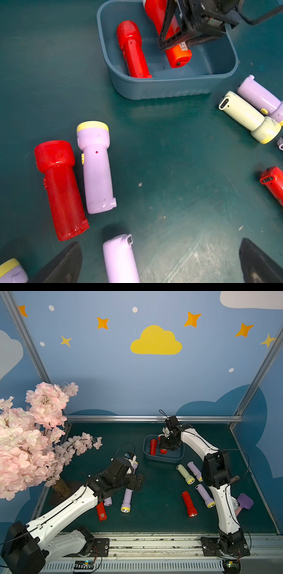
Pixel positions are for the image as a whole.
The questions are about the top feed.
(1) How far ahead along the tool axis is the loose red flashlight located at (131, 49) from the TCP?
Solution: 25.4 centimeters
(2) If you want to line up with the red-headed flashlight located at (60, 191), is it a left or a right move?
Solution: left
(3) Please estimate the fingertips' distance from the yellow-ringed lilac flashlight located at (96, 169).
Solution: 14.4 centimeters
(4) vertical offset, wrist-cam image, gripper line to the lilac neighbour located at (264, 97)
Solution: 2.6 centimeters up
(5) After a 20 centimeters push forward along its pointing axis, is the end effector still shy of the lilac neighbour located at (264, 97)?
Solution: yes
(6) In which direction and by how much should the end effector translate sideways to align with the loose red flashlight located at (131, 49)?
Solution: 4.9 centimeters left
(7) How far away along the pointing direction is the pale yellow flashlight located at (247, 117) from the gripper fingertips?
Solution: 23.6 centimeters
